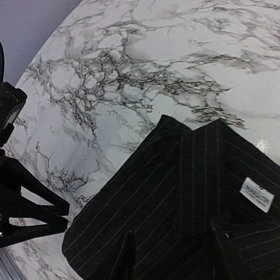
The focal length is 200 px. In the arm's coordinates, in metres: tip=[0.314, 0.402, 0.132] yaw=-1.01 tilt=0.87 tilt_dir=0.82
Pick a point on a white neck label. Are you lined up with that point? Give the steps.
White neck label: at (255, 193)
Going straight down, the gripper lands at: (189, 229)
Error right in the picture ≈ 0.061 m
Error up in the picture ≈ 0.027 m
Picture right, in the arm's axes = (cos(yaw), sin(yaw)) = (cos(-1.01), sin(-1.01)) = (0.532, -0.847)
Picture up, in the arm's axes = (-sin(yaw), cos(yaw)) = (0.847, 0.532)
Move = error right × picture right + error up × picture up = 0.061 × (0.532, -0.847) + 0.027 × (0.847, 0.532) = (0.055, -0.037) m
New position = tip + move = (0.314, 0.402) + (0.055, -0.037) = (0.369, 0.365) m
Length of the move = √(0.055² + (-0.037)²) = 0.066 m
Lined up (within 0.02 m)? 0.066 ≥ 0.02, so no
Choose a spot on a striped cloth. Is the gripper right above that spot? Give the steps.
Striped cloth: at (156, 198)
Going straight down, the gripper lands at: (189, 229)
Error right in the picture ≈ -0.030 m
Error up in the picture ≈ 0.029 m
Picture right, in the arm's axes = (cos(yaw), sin(yaw)) = (cos(-1.01), sin(-1.01)) = (0.532, -0.847)
Picture up, in the arm's axes = (-sin(yaw), cos(yaw)) = (0.847, 0.532)
Move = error right × picture right + error up × picture up = -0.030 × (0.532, -0.847) + 0.029 × (0.847, 0.532) = (0.009, 0.041) m
New position = tip + move = (0.314, 0.402) + (0.009, 0.041) = (0.323, 0.443) m
Length of the move = √(0.009² + 0.041²) = 0.042 m
Lined up (within 0.02 m)? 0.042 ≥ 0.02, so no
